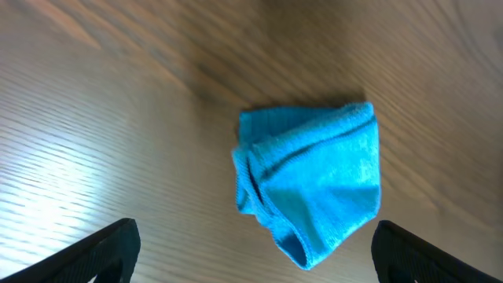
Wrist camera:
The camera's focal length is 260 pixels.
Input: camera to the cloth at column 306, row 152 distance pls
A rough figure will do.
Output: The camera is 21 centimetres from the cloth at column 306, row 152.
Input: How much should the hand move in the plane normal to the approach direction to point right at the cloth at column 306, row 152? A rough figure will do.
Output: In the end effector's frame, pointing the fingers straight at the cloth at column 306, row 152 calls for a shift of 4 centimetres to the right and 3 centimetres down.
